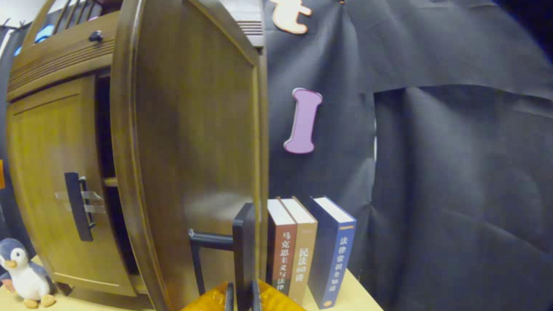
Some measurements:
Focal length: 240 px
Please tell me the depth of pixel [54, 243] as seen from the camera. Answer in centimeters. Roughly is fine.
30 centimeters from the camera.
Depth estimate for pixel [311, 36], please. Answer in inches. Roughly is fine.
About 40 inches.
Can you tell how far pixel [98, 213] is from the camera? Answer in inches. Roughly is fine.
I'd say 12 inches.
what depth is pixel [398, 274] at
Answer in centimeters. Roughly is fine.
Maybe 76 centimeters.
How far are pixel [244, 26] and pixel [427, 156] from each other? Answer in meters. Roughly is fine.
I get 0.66 meters.
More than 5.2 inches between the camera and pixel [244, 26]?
Yes
